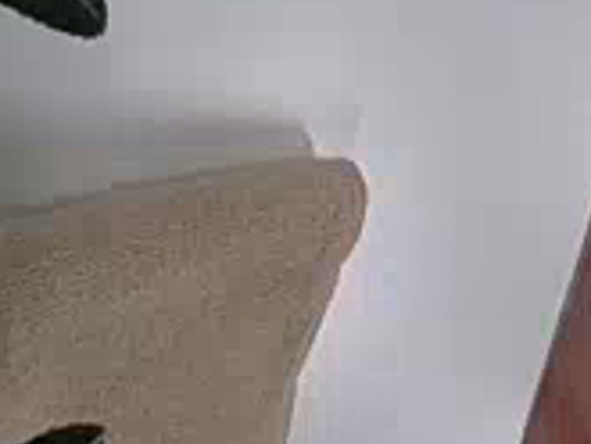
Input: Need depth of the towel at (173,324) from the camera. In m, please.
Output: 0.322 m
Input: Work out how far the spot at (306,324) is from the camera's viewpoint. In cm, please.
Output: 37.2 cm
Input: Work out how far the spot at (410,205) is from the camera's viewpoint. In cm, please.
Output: 41.5 cm
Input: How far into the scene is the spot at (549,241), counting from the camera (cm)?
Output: 52.5 cm
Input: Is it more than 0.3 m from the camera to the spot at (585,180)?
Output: Yes
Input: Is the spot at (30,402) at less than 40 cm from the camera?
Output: Yes
